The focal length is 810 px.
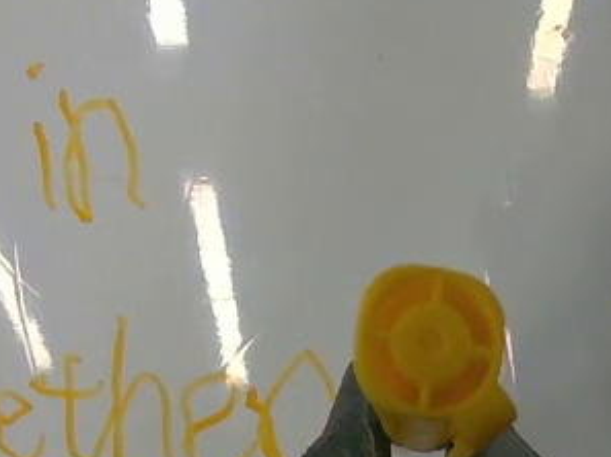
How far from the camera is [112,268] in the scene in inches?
9.58

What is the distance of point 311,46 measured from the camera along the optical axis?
8.13 inches

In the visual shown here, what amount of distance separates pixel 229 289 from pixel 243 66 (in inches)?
2.35

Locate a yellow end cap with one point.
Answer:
(430, 350)

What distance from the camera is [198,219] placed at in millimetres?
229

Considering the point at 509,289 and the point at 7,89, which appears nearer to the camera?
the point at 509,289

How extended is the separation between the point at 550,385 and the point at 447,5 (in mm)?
96

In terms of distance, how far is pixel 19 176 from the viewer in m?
0.251

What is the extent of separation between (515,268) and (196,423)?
0.108 meters

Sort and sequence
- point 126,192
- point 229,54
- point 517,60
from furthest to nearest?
point 126,192 → point 229,54 → point 517,60

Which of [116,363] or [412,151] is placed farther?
[116,363]

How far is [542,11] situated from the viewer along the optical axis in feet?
0.597

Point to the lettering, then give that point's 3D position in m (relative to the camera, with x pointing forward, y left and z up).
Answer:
[68, 408], at (0.260, 0.072, -0.056)

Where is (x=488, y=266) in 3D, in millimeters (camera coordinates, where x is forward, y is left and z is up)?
(194, -45, -9)

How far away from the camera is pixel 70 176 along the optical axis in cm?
24.3

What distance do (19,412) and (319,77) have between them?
0.486ft

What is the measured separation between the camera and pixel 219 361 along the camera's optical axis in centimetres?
23.4

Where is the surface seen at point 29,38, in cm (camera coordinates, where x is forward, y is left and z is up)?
(24.0, 7.5, 5.2)

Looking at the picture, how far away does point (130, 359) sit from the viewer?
0.810 feet
